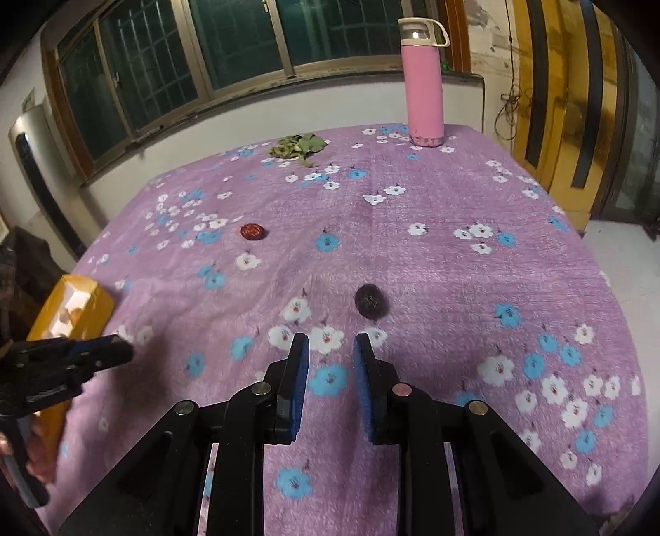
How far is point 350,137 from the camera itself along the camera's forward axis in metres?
0.45

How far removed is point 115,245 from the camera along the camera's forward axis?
1.191 ft

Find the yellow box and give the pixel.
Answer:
(74, 305)

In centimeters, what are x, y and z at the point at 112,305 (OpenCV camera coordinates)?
(-27.9, 3.9, 23.8)

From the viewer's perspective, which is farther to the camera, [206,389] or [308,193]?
[308,193]

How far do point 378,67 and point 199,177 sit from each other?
96.2cm

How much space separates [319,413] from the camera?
139 millimetres

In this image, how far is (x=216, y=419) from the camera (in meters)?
0.06

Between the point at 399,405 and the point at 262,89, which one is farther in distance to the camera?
the point at 262,89

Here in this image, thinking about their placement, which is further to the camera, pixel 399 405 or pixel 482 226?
pixel 482 226

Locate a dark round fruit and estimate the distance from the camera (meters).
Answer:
(370,302), 0.179 meters

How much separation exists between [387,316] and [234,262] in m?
0.16

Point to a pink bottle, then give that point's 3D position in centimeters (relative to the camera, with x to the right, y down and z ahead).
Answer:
(423,83), at (15.1, -30.2, 29.3)

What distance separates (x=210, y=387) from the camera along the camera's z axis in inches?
6.31

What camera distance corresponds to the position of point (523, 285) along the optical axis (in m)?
0.17

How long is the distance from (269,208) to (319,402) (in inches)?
9.46

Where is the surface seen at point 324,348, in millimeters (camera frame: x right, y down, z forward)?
(-3, 51, 170)

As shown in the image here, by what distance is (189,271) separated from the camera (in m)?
0.25

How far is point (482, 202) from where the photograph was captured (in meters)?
0.25

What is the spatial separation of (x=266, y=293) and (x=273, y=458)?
13.3 centimetres
